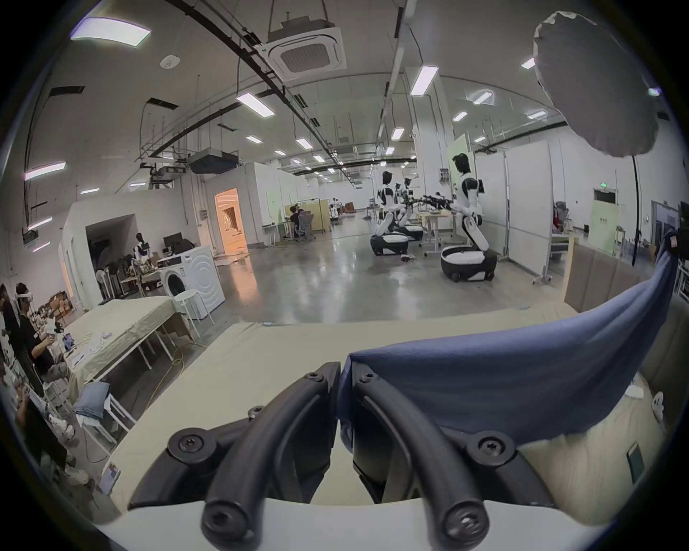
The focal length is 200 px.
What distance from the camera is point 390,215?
138.22 inches

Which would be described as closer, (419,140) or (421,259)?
(421,259)

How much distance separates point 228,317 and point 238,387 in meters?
1.808

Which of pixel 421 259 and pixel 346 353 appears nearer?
pixel 346 353

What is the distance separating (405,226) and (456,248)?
8.417ft

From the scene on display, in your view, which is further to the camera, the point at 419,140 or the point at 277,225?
the point at 277,225

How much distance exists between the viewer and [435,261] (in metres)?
3.061

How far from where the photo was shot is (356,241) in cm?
548.8

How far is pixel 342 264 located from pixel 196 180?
636.9 cm

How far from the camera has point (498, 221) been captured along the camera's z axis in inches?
107.12

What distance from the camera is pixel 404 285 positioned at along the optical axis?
7.969 feet

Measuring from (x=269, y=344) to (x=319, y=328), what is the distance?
247mm

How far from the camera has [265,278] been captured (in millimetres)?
3390

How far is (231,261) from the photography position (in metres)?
5.232

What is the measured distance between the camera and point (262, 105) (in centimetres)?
285.7

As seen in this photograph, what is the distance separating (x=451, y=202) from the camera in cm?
190.3

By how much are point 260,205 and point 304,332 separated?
6544 millimetres

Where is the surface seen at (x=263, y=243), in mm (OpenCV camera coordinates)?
(-2830, -1142, 6649)

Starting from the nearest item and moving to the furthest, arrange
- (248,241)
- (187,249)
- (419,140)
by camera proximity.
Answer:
(187,249) → (419,140) → (248,241)

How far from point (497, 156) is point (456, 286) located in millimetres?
2342

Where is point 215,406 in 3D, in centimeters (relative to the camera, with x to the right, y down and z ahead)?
(-43.9, 44.2, 50.5)

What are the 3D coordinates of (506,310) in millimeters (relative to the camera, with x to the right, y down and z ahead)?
(809, 172, 806)

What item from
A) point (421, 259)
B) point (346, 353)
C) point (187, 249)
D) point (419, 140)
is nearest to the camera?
point (346, 353)
